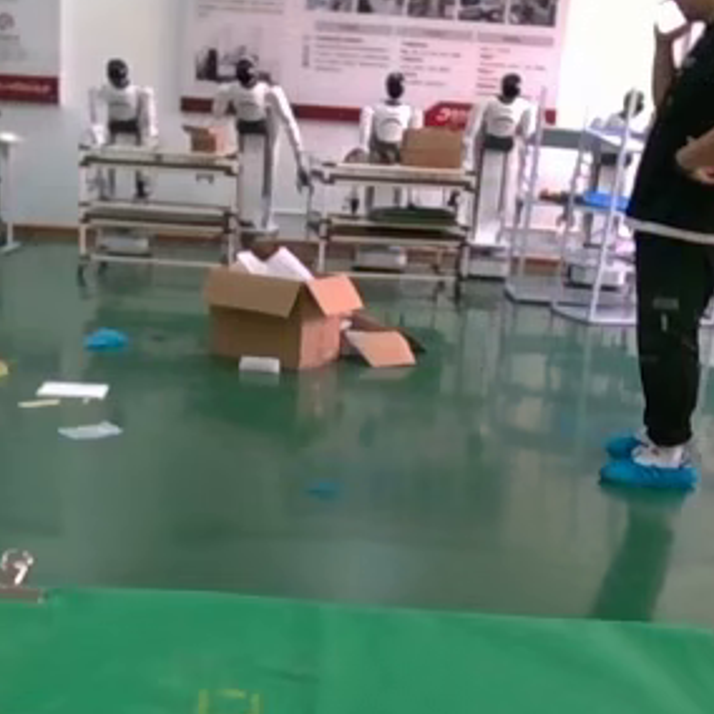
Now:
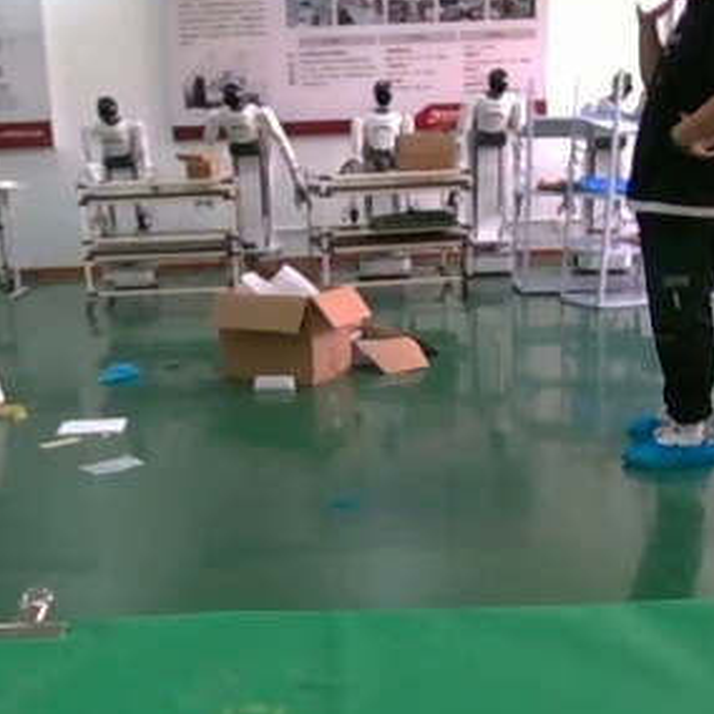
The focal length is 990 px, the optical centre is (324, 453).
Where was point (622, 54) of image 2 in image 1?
[635, 72]
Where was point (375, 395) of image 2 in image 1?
[359, 387]
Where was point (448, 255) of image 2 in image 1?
[444, 254]
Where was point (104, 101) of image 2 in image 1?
[114, 64]
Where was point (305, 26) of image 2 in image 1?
[324, 10]
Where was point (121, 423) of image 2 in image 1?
[103, 390]
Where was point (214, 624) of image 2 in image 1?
[195, 604]
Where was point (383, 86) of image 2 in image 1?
[396, 79]
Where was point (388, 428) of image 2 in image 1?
[368, 421]
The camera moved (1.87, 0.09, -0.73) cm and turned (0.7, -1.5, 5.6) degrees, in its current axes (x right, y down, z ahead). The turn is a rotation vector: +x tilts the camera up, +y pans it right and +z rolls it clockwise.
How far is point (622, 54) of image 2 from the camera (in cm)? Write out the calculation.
Same point in image 1: (635, 72)
Lens distortion: small
Without the rotation = (635, 72) rotated by (-0.7, 1.5, -5.6) degrees = (624, 53)
Shift in x = 624 − 622 = 2 px, too small to triangulate
Depth ≈ 669.8 cm
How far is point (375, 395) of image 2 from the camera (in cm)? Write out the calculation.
Same point in image 1: (359, 387)
Lens distortion: small
Without the rotation = (359, 387) rotated by (-0.7, 1.5, -5.6) degrees = (379, 395)
Shift in x = 379 − 375 = 4 px, too small to triangulate
Depth ≈ 450.9 cm
